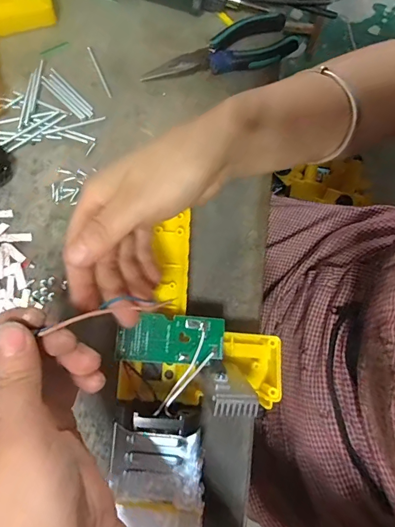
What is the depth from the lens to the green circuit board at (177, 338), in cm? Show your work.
Opposite edges: (117, 337), (223, 340)
True size parallel to the image plane ≈ 7.6 cm
Size in pixels = √((223 − 117)² + (340 − 337)²) = 106 px
Focal length ≈ 370 px
Depth = focal length × true size ÷ size in pixels = 370 × 7.6 ÷ 106 = 26.5 cm
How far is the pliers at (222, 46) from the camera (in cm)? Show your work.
Opposite edges: (145, 82), (297, 32)
True size parallel to the image plane ≈ 15.9 cm
Size in pixels = √((297 − 145)² + (82 − 32)²) = 160 px
Depth = focal length × true size ÷ size in pixels = 370 × 15.9 ÷ 160 = 36.8 cm
